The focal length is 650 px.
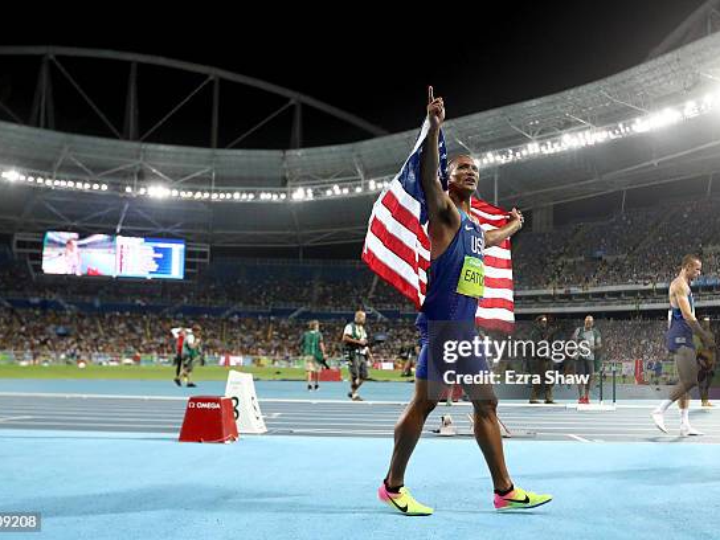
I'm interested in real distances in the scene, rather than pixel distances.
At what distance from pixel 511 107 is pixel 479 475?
2473cm

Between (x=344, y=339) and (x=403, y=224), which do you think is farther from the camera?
(x=344, y=339)

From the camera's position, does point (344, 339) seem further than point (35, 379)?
No

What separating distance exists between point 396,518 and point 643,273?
37.1 meters

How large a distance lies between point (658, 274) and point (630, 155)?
27.0 feet

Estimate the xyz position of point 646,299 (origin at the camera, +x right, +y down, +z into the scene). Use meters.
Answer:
(15.94, 1.66, 36.16)

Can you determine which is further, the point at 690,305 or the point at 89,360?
the point at 89,360

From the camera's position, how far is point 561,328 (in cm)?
1794

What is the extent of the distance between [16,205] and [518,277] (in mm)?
32558

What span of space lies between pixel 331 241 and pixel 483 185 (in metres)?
14.6

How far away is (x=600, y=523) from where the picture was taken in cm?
367

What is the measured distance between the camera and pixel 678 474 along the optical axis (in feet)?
17.6

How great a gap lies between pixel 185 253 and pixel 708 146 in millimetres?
32795

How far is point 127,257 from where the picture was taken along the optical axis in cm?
4113

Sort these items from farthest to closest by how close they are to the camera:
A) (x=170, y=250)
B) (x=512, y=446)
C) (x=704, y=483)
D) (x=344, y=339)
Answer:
(x=170, y=250), (x=344, y=339), (x=512, y=446), (x=704, y=483)

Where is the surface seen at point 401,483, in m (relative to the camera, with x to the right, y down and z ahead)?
(0.26, 1.31, 3.97)

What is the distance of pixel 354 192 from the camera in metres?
34.9

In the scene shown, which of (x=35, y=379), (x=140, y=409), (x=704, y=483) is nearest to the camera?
(x=704, y=483)

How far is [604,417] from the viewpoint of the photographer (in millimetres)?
11474

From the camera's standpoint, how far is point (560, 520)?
3.73 metres

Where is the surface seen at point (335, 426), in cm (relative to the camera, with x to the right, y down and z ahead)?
(-36, 228, 940)

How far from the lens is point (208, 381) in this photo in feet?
82.8

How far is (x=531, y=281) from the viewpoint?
4194 cm
